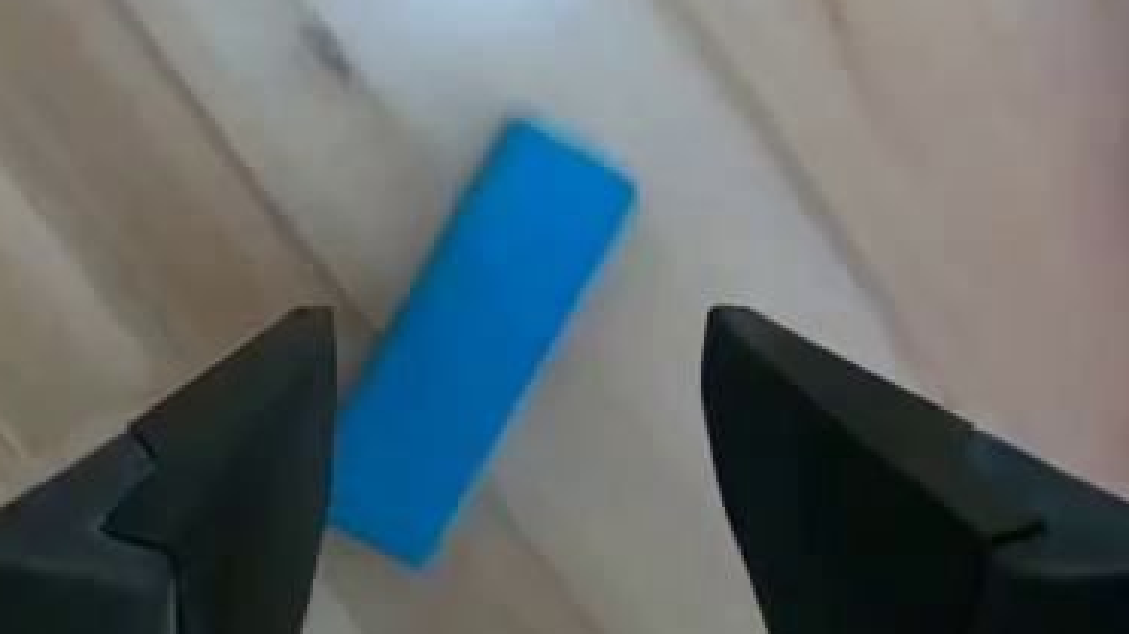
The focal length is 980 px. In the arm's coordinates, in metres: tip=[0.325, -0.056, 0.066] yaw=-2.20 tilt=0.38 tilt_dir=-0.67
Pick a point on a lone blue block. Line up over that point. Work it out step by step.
Lone blue block: at (481, 338)
Spot straight below the gripper: (492, 300)
Error right in the image ~ -0.002 m
Error up in the image ~ -0.006 m
Image right, in the arm's axes = (cos(yaw), sin(yaw)) = (cos(-2.20), sin(-2.20)) = (-0.589, -0.808)
Image up, in the arm's axes = (-sin(yaw), cos(yaw)) = (0.808, -0.589)
Move = error right * image right + error up * image up = -0.002 * (-0.589, -0.808) + (-0.006) * (0.808, -0.589) = (-0.004, 0.005) m
Goal = tip + move = (0.325, -0.056) + (-0.004, 0.005) = (0.321, -0.051) m
Length of the move = sqrt((-0.004)**2 + 0.005**2) = 0.006 m
Lined up to begin with (within 0.02 m)? 0.006 < 0.02, so yes
